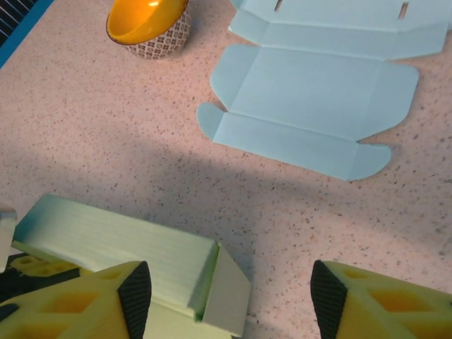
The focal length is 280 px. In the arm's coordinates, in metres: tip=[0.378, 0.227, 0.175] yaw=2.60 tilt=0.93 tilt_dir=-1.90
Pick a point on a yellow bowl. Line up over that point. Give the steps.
Yellow bowl: at (132, 18)
Where the gripper would land: (282, 291)
Error right in the image ≈ -0.164 m
Error up in the image ≈ 0.337 m
Image right, in the arm's axes = (cos(yaw), sin(yaw)) = (cos(2.60), sin(2.60)) = (-0.857, 0.516)
Image up, in the arm's axes = (-sin(yaw), cos(yaw)) = (-0.516, -0.857)
Move = error right · image right + error up · image up = -0.164 · (-0.857, 0.516) + 0.337 · (-0.516, -0.857) = (-0.033, -0.373) m
Goal = tip + move = (0.378, 0.227) + (-0.033, -0.373) = (0.345, -0.146) m
Distance to move = √((-0.033)² + (-0.373)²) = 0.374 m
Lined up already (within 0.02 m)? 0.374 ≥ 0.02, so no
